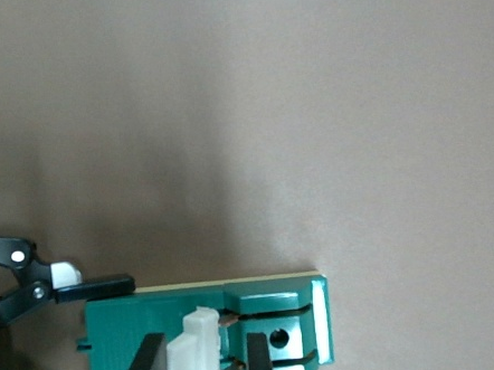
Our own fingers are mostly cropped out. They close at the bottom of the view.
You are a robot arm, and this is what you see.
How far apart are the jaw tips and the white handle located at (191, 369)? 0.5 centimeters
